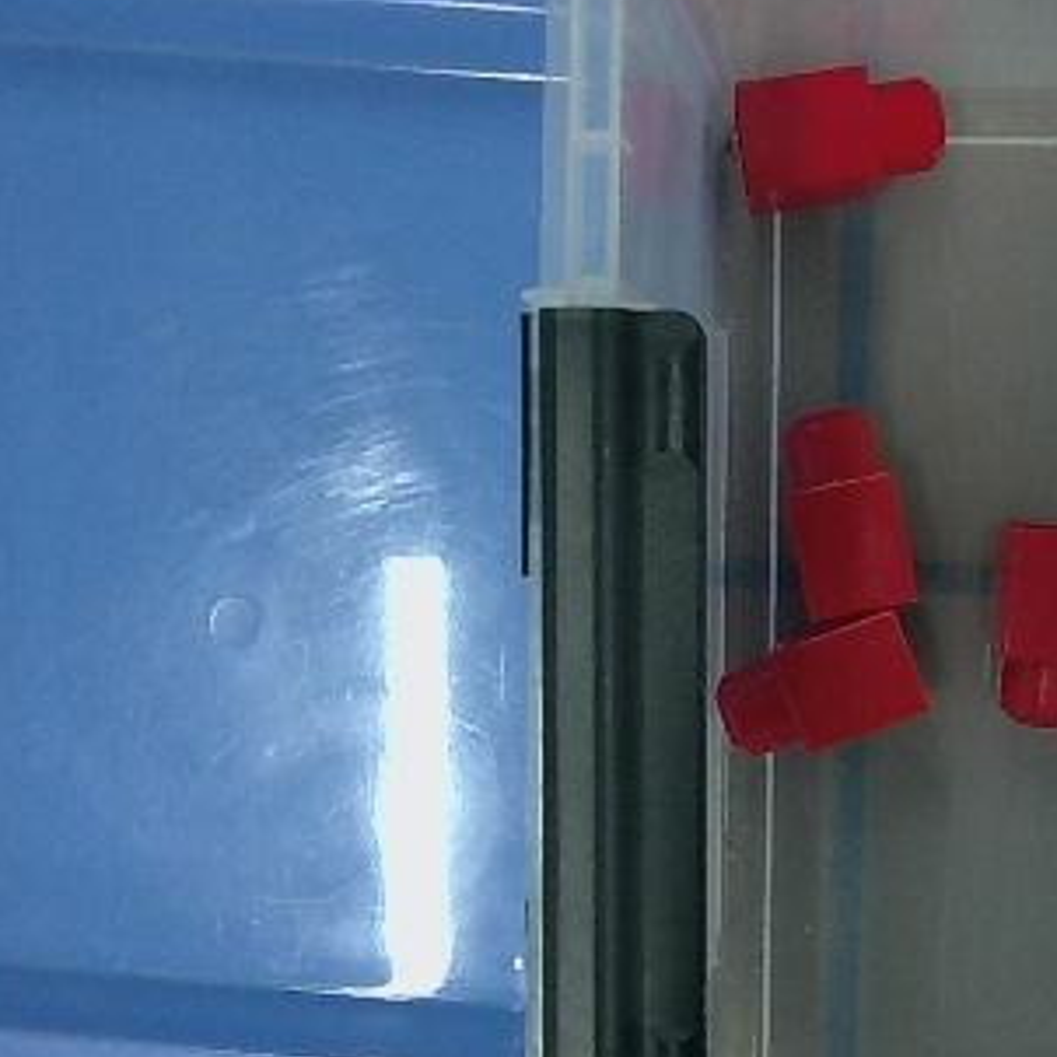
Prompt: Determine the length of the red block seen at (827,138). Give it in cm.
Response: 5.8 cm

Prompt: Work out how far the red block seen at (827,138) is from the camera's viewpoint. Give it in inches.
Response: 17.7 in

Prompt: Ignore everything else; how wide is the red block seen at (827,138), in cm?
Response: 3.5 cm

